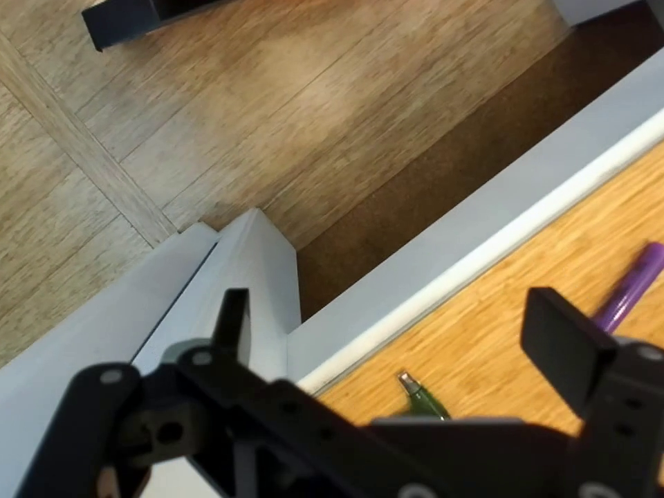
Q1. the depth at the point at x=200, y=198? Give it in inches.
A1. Around 46.5 inches.

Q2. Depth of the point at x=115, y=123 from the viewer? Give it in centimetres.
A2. Maybe 112.7 centimetres.

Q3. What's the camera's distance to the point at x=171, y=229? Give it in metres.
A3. Looks like 1.188 metres.

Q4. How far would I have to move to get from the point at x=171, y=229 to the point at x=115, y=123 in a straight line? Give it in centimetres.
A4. Just about 27.2 centimetres.

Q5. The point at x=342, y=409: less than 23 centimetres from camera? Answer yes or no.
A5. no

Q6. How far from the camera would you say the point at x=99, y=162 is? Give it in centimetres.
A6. 114.1 centimetres from the camera.

